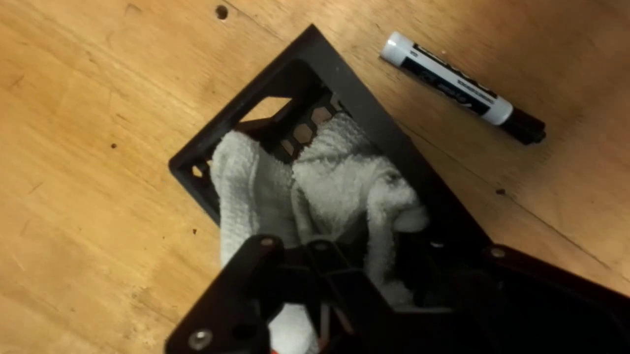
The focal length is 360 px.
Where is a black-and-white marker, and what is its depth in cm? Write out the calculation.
Position in the image: (403, 53)
Endpoints: (386, 43), (542, 139)
Size in the image = √((542 - 386)² + (139 - 43)²) = 183 px
True size ≈ 11.9 cm
Depth = focal length × true size / size in the image = 360 × 11.9 / 183 = 23.4 cm
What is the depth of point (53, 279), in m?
0.318
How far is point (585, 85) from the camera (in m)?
0.236
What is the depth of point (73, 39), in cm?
27.3
